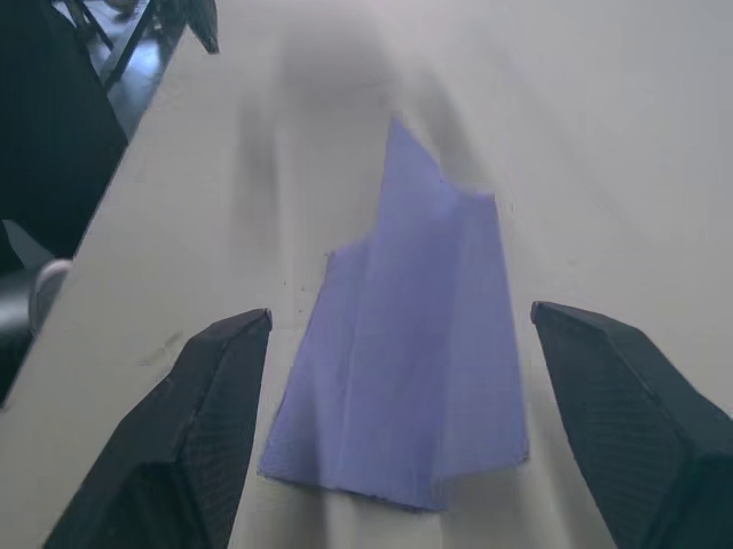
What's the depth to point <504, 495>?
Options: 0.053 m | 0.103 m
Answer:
0.103 m
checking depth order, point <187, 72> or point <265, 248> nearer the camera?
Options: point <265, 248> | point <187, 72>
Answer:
point <265, 248>
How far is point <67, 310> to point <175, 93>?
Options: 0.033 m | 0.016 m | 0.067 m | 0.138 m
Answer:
0.138 m
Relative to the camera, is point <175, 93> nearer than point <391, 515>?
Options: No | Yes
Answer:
No
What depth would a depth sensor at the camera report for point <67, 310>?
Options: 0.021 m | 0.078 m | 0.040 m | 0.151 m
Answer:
0.151 m
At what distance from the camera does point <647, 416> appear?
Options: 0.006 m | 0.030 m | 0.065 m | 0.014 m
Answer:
0.065 m
